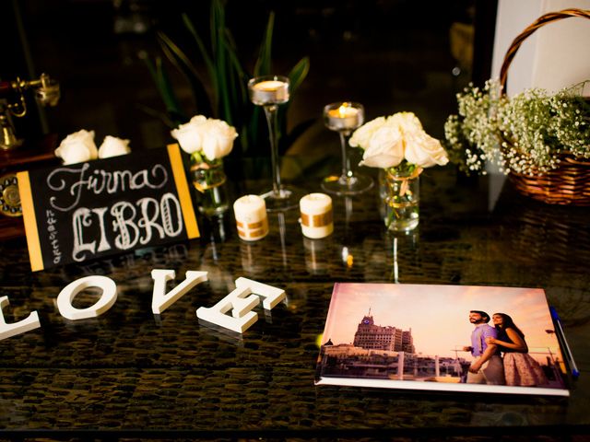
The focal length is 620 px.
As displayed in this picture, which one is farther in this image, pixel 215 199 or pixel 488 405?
pixel 215 199

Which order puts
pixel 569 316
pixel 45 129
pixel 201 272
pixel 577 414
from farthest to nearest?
pixel 45 129, pixel 201 272, pixel 569 316, pixel 577 414

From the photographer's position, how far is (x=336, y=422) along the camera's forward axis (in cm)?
79

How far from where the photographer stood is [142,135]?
11.0 ft

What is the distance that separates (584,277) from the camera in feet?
3.36

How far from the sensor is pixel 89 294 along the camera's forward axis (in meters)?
1.12

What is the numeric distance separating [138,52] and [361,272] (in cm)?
407

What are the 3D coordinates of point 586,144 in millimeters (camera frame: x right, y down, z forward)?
(514, -136, 1084)

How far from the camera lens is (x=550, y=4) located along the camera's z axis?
1.19 m

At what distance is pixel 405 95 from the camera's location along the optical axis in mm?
3562

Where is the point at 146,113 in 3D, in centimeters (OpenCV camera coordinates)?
(-89, -64, 367)

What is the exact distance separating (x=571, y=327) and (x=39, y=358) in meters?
0.81

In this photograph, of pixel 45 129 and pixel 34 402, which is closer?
pixel 34 402

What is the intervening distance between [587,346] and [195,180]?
2.61 ft

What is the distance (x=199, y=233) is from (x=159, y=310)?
25cm

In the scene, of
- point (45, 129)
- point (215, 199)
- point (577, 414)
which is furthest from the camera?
point (45, 129)

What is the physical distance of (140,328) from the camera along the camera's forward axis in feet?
3.29

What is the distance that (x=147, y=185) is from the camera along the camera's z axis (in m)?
1.21

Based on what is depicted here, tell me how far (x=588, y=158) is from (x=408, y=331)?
50 centimetres

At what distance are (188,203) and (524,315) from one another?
2.15 ft

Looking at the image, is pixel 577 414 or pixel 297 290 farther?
pixel 297 290

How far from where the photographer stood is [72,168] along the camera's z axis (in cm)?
120

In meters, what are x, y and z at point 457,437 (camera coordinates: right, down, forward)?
(0.21, 0.28, 0.79)
